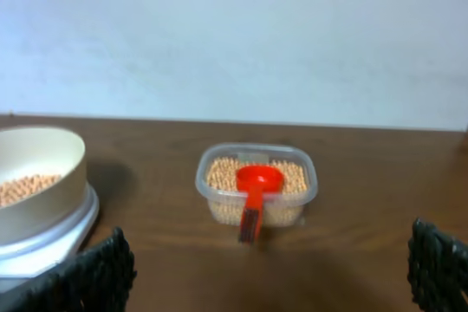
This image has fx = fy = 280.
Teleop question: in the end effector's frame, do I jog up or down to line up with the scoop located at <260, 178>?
down
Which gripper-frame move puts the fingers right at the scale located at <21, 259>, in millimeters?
left 266mm, then down 159mm, then forward 155mm
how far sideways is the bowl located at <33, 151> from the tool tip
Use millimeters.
left 314mm
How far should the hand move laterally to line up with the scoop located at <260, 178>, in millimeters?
left 7mm
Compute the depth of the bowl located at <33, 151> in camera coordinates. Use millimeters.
approx. 376mm
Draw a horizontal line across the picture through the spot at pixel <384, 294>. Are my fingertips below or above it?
above
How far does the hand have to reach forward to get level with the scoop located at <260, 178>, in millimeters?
approx. 267mm
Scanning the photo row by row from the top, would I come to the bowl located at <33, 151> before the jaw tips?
yes
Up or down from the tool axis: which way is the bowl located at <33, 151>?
down
